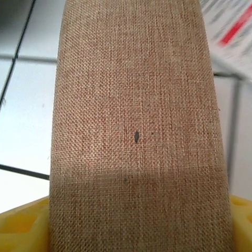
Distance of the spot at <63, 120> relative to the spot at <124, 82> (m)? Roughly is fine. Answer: About 0.02 meters apart.
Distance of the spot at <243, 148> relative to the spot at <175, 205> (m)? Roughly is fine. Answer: About 0.10 meters apart.
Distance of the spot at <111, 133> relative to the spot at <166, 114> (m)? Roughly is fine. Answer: About 0.02 meters apart.
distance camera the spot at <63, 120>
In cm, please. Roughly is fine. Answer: Depth: 7 centimeters.
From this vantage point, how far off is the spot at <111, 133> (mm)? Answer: The camera is 65 millimeters from the spot at <111, 133>.
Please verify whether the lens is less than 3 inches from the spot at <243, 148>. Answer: No
